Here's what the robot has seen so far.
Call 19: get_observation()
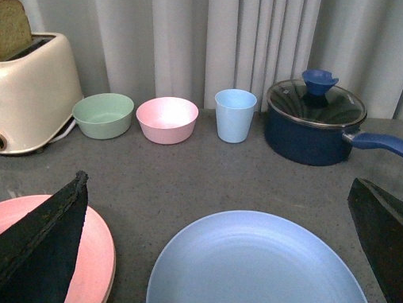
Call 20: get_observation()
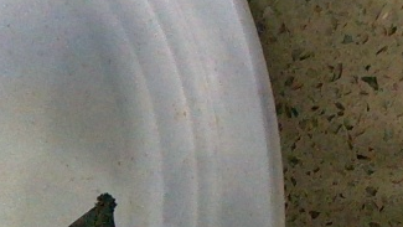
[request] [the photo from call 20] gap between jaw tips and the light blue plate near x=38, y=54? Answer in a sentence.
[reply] I estimate 73 millimetres.
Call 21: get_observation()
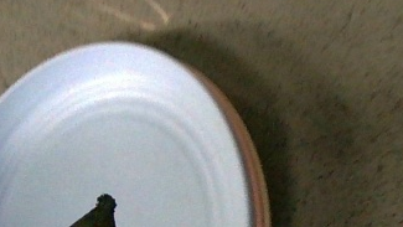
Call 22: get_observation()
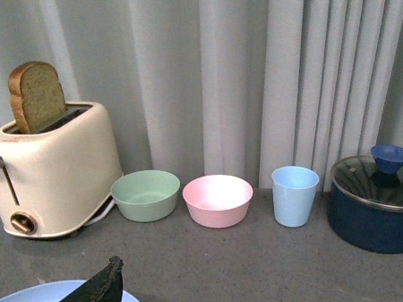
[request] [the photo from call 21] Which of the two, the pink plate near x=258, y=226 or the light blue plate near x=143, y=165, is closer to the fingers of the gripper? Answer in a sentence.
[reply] The pink plate is closer.
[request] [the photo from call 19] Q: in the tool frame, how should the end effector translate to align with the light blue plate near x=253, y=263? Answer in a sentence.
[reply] Shift it 67 millimetres right and 269 millimetres down.
